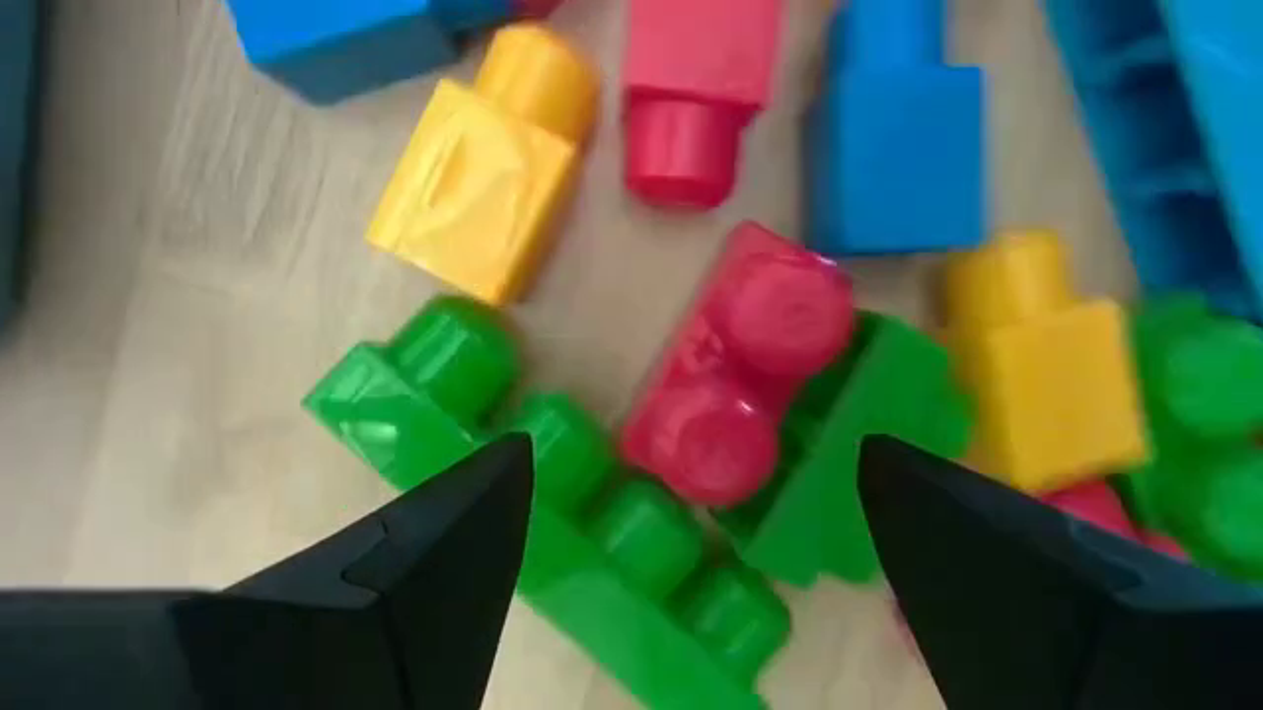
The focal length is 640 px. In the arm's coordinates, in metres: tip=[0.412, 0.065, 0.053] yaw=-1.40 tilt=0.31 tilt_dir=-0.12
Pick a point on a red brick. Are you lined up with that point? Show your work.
Red brick: at (731, 385)
Going straight down, the gripper lands at: (677, 449)
Error right in the image ≈ 0.011 m
Error up in the image ≈ 0.012 m
Image right, in the arm's axes = (cos(yaw), sin(yaw)) = (cos(-1.40), sin(-1.40)) = (0.170, -0.985)
Image up, in the arm's axes = (-sin(yaw), cos(yaw)) = (0.985, 0.170)
Move = error right × image right + error up × image up = 0.011 × (0.170, -0.985) + 0.012 × (0.985, 0.170) = (0.014, -0.009) m
Target = tip + move = (0.412, 0.065) + (0.014, -0.009) = (0.426, 0.056) m
Distance to move = √(0.014² + (-0.009)²) = 0.017 m
Lined up (within 0.02 m)? 0.017 < 0.02, so yes
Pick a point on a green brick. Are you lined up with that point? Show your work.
Green brick: at (591, 501)
Going straight down, the gripper lands at: (677, 449)
Error right in the image ≈ -0.018 m
Error up in the image ≈ -0.015 m
Image right, in the arm's axes = (cos(yaw), sin(yaw)) = (cos(-1.40), sin(-1.40)) = (0.170, -0.985)
Image up, in the arm's axes = (-sin(yaw), cos(yaw)) = (0.985, 0.170)
Move = error right × image right + error up × image up = -0.018 × (0.170, -0.985) + (-0.015) × (0.985, 0.170) = (-0.018, 0.015) m
Target = tip + move = (0.412, 0.065) + (-0.018, 0.015) = (0.394, 0.080) m
Distance to move = √((-0.018)² + 0.015²) = 0.023 m
Lined up (within 0.02 m)? 0.023 ≥ 0.02, so no
